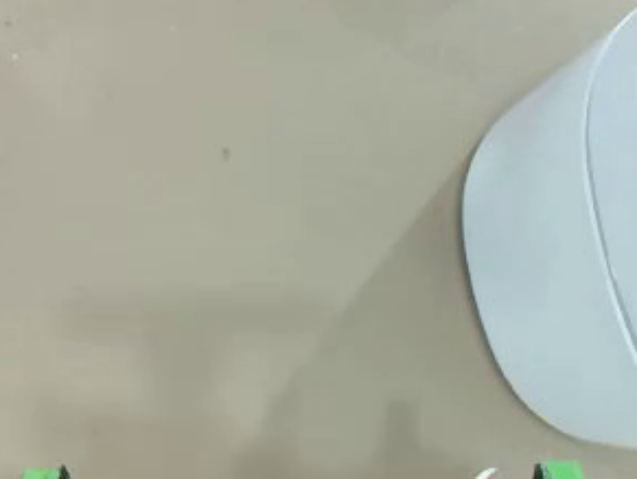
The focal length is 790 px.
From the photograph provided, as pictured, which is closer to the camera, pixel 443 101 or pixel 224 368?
pixel 224 368

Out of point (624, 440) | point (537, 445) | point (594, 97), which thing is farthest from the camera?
point (537, 445)

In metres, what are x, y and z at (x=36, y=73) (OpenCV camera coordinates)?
(-0.094, -0.056, 0.249)

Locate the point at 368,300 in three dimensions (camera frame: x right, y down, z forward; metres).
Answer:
(0.016, 0.020, 0.257)

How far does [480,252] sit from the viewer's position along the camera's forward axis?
0.25 metres

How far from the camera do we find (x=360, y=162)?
0.26 metres

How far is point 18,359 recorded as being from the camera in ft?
0.77

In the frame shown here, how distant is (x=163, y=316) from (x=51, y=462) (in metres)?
0.06

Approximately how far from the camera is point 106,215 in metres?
0.25

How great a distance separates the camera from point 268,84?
10.33 inches

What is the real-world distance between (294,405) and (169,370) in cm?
4.1

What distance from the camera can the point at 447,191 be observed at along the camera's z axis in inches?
10.56

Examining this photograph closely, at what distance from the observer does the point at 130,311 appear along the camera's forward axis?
0.797 feet

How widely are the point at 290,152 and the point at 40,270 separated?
8.9 cm

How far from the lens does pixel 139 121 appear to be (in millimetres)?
253

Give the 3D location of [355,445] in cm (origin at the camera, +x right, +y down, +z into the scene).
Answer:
(1.2, 6.6, 24.9)

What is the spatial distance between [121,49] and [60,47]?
0.02 meters

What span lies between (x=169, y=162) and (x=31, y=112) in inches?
1.94

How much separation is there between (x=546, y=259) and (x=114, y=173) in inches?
5.32

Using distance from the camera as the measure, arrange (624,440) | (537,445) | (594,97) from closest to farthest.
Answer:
1. (594,97)
2. (624,440)
3. (537,445)

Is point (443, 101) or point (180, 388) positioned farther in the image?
point (443, 101)

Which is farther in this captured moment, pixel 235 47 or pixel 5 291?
pixel 235 47

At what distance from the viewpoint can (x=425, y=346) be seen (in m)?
0.26
